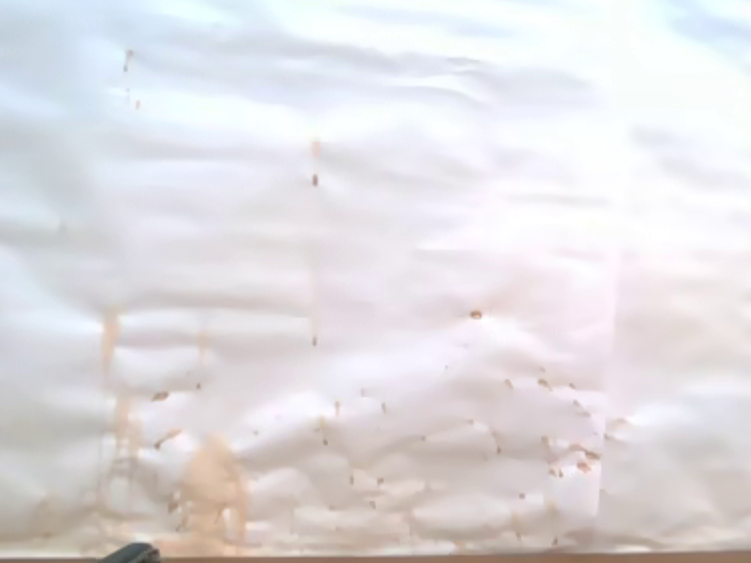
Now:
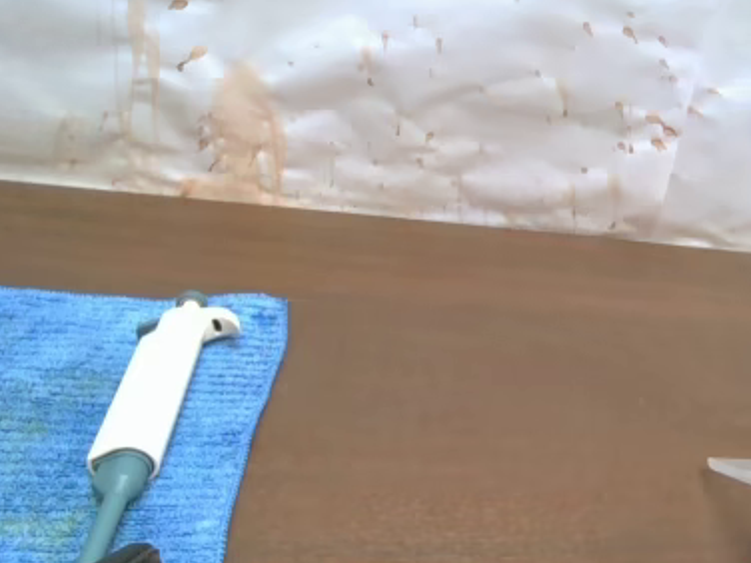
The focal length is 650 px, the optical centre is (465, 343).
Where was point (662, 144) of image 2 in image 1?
[586, 467]
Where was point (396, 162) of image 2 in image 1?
[351, 506]
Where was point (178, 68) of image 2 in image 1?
[156, 447]
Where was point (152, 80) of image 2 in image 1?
[131, 459]
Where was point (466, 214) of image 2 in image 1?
[418, 546]
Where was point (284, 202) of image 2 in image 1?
[246, 552]
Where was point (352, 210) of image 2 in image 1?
[312, 553]
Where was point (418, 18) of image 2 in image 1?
[365, 389]
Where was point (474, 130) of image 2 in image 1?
[420, 472]
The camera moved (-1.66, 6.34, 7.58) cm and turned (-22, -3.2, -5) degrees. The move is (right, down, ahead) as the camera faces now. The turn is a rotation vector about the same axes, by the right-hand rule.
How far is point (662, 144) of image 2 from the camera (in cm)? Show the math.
Match in image 1: (586, 467)
Lens distortion: small
Without the rotation = (586, 467) rotated by (22, 3.2, 5) degrees = (624, 226)
Shift in y = 226 - 144 = 82 px
Pixels from centre = 226 - 343 = -117 px
Depth = (focal length × move down - pixels from centre × move ahead) / shift = (650 × 6.34 - (-117) × 7.58) / 82 = (4121 - (-886.86)) / 82 = 5007.86 / 82 = 61.1 cm
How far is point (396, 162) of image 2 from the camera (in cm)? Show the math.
Match in image 1: (351, 506)
Lens distortion: small
Without the rotation = (351, 506) rotated by (22, 3.2, 5) degrees = (388, 244)
Shift in y = 244 - 162 = 82 px
Pixels from centre = 244 - 343 = -99 px
Depth = (focal length × move down - pixels from centre × move ahead) / shift = (650 × 6.34 - (-99) × 7.58) / 82 = (4121 - (-750.42)) / 82 = 4871.42 / 82 = 59.4 cm
